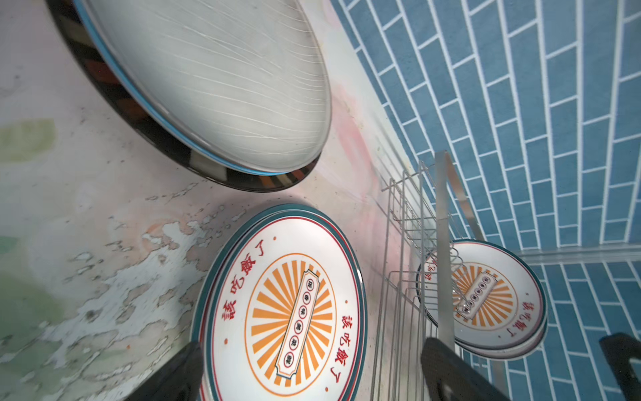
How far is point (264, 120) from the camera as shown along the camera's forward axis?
0.614ft

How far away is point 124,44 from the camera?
120 millimetres

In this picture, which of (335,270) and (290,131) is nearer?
(290,131)

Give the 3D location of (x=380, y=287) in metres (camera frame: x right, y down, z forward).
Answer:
(0.108, 0.100, 0.354)

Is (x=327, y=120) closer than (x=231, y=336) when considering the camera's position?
No

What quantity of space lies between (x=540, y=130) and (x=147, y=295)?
692 mm

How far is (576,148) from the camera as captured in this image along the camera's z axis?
0.47m

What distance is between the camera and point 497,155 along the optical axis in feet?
1.73

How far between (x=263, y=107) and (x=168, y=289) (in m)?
0.15

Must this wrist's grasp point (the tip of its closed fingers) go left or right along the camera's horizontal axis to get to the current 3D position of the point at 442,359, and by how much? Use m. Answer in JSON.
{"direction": "right", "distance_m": 0.046}

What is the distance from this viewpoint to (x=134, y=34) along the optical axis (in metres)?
0.13

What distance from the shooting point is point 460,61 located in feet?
1.39

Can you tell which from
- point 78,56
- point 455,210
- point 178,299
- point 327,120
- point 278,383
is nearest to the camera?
point 78,56

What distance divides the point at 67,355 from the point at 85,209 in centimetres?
7.0

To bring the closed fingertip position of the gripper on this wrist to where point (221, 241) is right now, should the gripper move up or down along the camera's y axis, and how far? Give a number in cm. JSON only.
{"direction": "up", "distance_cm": 3.4}

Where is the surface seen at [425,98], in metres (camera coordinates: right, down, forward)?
(0.247, -0.244, 0.487)

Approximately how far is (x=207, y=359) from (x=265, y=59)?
0.23 meters

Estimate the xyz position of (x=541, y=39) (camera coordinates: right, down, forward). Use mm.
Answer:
(375, -275, 369)

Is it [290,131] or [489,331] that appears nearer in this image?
[290,131]

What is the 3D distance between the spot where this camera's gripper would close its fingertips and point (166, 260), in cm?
11.4

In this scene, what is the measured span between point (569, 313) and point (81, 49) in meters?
1.00

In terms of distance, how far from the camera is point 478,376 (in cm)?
6.9

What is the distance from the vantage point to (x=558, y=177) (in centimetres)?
52.2

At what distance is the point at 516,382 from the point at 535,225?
399 mm

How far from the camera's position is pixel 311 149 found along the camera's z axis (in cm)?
21.7

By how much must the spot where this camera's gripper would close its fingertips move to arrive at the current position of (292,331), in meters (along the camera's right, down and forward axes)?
(-0.017, 0.044, 0.109)

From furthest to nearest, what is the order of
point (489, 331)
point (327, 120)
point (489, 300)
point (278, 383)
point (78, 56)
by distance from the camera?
1. point (489, 300)
2. point (489, 331)
3. point (327, 120)
4. point (278, 383)
5. point (78, 56)
